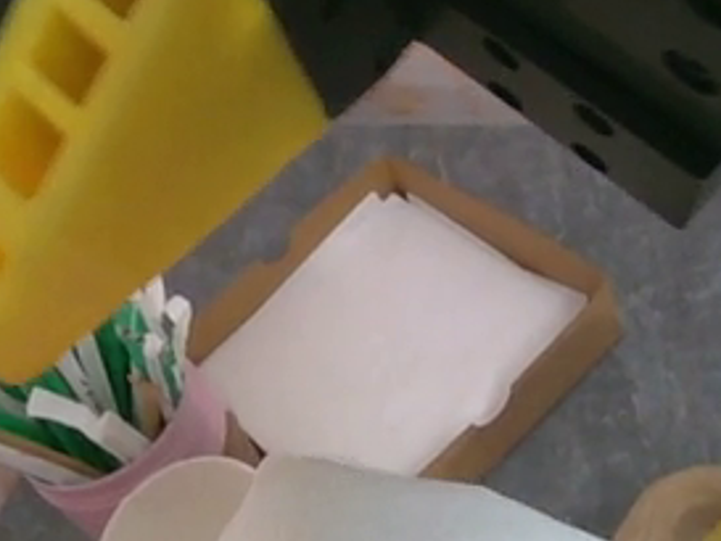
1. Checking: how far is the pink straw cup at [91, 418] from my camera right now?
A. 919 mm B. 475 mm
B. 475 mm
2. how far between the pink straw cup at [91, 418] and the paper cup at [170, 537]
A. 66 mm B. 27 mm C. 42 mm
A. 66 mm
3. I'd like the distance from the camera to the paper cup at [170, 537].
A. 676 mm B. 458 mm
B. 458 mm
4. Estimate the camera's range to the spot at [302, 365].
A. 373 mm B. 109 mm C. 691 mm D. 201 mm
C. 691 mm
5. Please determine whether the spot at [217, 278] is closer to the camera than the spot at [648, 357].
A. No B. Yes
A. No
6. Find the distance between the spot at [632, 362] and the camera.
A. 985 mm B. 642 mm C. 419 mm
B. 642 mm
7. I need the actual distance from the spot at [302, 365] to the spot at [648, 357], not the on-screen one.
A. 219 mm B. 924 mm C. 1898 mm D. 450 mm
A. 219 mm
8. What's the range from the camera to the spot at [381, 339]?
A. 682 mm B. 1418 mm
A. 682 mm
